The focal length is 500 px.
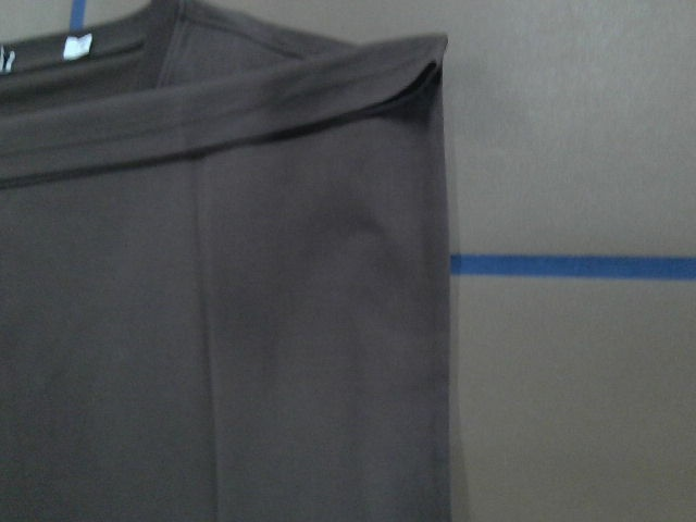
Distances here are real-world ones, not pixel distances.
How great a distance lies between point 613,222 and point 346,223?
12.3 centimetres

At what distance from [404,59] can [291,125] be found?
0.07 meters

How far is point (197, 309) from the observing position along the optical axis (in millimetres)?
271

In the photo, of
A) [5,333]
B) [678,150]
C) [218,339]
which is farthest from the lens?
[5,333]

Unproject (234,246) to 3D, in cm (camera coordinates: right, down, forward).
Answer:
(-6.1, -0.7, 26.5)

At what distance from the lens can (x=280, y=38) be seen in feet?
0.88

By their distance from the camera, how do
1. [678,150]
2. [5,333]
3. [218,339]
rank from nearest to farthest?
[678,150] → [218,339] → [5,333]

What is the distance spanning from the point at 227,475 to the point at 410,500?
0.10 meters

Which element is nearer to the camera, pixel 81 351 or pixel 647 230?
pixel 647 230

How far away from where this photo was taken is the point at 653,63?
227 mm

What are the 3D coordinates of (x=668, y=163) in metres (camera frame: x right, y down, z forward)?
(0.141, -0.042, 0.222)

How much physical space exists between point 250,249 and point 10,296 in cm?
15.6

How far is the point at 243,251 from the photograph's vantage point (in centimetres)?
26.4

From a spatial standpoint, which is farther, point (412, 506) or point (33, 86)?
point (33, 86)

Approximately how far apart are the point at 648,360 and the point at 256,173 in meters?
0.20

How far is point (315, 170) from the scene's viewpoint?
0.840 feet

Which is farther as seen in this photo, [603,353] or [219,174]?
[219,174]

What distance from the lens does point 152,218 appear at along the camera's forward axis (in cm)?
27.9

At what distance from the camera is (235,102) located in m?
0.27

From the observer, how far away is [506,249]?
235 millimetres

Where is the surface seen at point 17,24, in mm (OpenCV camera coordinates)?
(-208, -148, 314)

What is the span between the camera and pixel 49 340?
0.29 meters

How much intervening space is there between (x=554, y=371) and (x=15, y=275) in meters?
0.30
